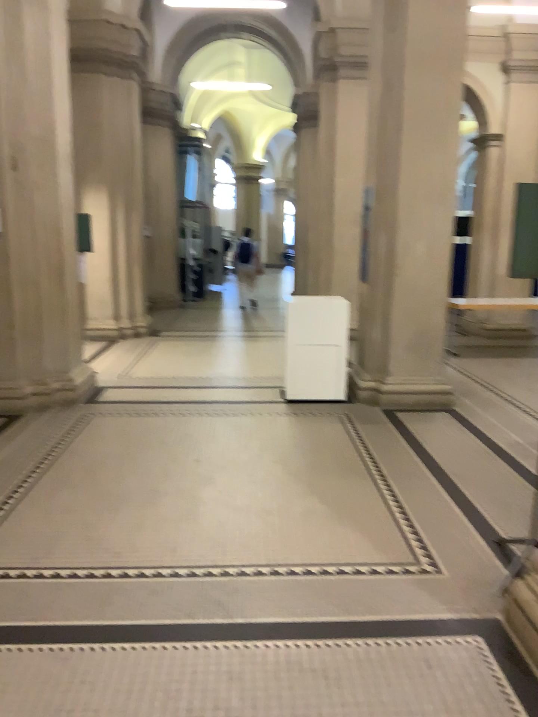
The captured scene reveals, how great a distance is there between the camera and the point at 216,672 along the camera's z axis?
2.17m

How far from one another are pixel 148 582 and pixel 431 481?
6.54 feet

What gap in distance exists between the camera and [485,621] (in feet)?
8.05

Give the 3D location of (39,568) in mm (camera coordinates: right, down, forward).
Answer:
(-1078, 1028, 2814)

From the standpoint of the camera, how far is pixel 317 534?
3.17 m

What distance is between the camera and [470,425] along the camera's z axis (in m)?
4.95

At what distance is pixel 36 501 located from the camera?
3541mm

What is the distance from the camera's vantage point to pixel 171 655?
7.42 feet

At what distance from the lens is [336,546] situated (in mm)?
3059

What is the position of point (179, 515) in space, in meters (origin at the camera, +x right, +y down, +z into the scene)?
(-0.50, 0.93, 3.37)

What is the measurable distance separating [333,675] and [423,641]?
415mm

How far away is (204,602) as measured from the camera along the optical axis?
2584mm

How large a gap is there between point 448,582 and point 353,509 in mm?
810

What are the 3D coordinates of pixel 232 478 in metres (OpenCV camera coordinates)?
(-0.23, 0.84, 3.89)

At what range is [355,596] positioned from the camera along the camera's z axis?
264 cm

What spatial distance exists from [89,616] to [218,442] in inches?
85.4
